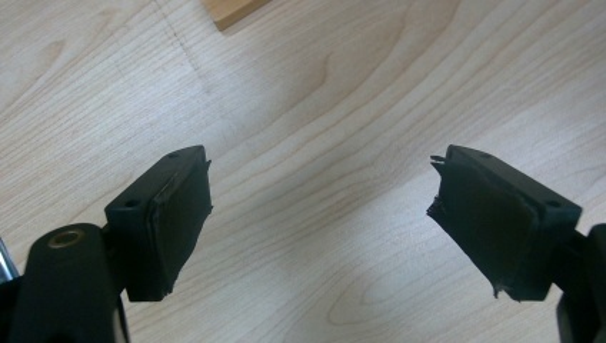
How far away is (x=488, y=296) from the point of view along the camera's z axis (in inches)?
6.60

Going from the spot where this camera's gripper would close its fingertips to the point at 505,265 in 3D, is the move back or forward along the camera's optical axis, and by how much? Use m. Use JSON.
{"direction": "back", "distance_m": 0.031}

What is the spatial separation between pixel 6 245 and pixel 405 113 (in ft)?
0.813

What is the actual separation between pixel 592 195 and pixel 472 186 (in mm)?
134

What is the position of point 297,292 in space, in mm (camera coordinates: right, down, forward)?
(-3, 67, 173)

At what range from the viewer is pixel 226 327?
6.88 inches

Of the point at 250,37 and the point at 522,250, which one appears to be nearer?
the point at 522,250

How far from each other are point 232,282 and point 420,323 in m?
0.107

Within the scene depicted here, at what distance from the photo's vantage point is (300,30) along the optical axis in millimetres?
181

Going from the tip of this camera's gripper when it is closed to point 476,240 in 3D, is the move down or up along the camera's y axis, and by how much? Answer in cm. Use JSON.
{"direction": "down", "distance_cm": 2.4}

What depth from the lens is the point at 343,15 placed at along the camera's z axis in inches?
7.08

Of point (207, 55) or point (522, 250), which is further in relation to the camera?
point (207, 55)

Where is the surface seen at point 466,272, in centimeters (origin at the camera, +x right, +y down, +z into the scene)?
(8.9, 5.5, 16.9)

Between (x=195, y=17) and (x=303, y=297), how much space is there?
176 mm

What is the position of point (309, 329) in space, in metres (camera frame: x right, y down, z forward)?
(0.003, 0.088, 0.172)

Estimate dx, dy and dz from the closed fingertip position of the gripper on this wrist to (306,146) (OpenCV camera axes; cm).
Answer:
(-0.3, -1.0, 6.9)

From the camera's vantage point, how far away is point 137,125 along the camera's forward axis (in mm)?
184

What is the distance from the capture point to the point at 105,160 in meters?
0.184

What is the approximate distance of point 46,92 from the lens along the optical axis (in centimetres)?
18.8

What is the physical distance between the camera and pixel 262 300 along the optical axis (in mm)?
174

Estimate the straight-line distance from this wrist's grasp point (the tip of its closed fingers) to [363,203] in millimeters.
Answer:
76

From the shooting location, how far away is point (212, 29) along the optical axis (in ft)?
0.603

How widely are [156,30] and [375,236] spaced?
177mm

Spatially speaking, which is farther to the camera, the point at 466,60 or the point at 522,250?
the point at 466,60

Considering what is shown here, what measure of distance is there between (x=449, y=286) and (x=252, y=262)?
110 millimetres
